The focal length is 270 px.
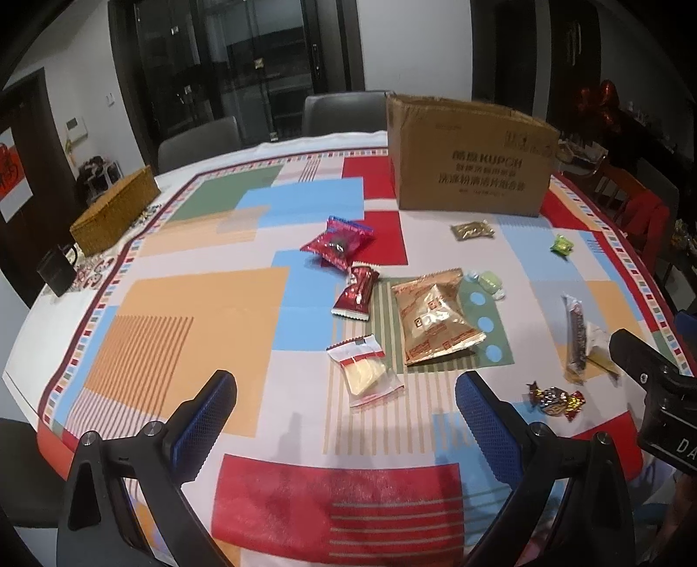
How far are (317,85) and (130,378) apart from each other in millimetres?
1606

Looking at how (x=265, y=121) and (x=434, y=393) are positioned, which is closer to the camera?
(x=434, y=393)

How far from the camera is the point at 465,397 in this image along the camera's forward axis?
0.325 feet

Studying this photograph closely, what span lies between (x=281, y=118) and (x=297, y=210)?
3.24m

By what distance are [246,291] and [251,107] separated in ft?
5.25

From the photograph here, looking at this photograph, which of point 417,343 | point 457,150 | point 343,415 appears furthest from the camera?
point 457,150

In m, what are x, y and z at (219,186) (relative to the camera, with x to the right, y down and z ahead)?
(-0.282, -0.247, 0.520)

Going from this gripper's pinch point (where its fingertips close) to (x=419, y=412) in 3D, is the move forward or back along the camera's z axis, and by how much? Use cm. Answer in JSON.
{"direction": "forward", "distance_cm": 5.4}

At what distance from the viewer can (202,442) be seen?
0.07 meters

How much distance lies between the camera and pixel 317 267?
299 millimetres

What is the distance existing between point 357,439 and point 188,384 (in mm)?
165

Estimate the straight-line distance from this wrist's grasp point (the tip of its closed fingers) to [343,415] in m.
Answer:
0.08

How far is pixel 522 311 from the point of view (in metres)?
0.23

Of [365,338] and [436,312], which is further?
[365,338]

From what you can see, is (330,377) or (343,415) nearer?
(343,415)

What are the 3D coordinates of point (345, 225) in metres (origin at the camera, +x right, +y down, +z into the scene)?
(0.000, -0.084, 0.310)

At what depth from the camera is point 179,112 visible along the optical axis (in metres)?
1.26

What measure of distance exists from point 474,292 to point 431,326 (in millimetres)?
85

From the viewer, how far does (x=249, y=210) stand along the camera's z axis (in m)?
0.41

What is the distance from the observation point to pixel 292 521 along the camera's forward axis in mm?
134

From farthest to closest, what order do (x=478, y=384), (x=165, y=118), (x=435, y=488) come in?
(x=165, y=118) → (x=435, y=488) → (x=478, y=384)

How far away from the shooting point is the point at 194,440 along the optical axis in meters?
0.07

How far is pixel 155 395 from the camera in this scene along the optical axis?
0.675 ft

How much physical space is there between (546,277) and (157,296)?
50.1 cm

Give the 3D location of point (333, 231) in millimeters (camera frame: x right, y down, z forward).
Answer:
(-13, -73, 296)

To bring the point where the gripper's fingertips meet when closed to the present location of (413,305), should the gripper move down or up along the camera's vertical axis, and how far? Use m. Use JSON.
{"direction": "up", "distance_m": 0.027}

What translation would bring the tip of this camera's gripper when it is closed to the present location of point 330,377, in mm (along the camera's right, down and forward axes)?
(-12, 31, 82)
